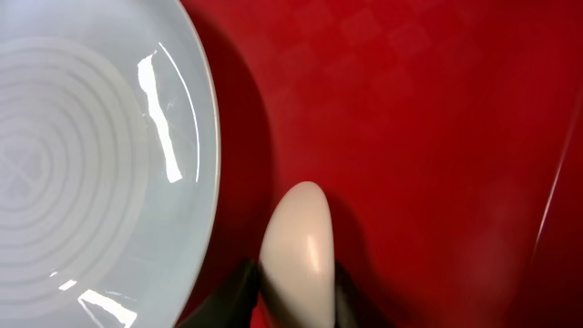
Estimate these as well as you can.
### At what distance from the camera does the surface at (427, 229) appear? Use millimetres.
Estimated at 97 mm.

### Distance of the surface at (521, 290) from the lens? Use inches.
The depth is 3.5 in.

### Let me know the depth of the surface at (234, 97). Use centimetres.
11.2 cm.

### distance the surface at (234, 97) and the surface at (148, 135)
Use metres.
Roughly 0.036 m.

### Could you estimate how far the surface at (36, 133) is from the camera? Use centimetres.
12.1 cm, roughly.

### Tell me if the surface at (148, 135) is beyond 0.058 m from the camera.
yes

